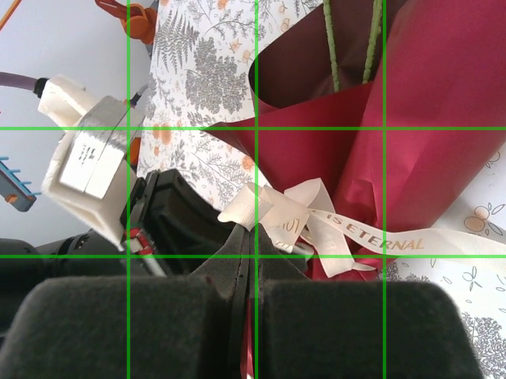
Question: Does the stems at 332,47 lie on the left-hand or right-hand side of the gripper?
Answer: Right

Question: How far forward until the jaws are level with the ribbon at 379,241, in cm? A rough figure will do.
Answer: 3 cm

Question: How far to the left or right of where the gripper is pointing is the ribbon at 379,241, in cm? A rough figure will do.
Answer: Right 9 cm

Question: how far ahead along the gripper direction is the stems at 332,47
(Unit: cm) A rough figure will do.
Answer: 18 cm

